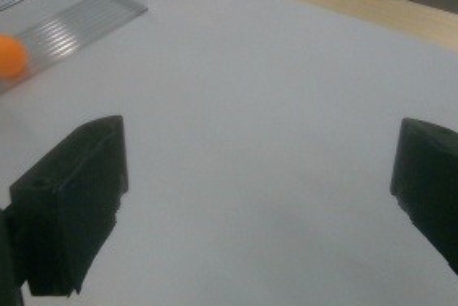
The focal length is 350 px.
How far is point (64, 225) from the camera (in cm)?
6.4
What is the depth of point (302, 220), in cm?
22.1
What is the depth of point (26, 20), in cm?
32.5
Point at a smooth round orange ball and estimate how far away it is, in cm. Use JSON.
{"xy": [0, 52], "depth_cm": 32.4}
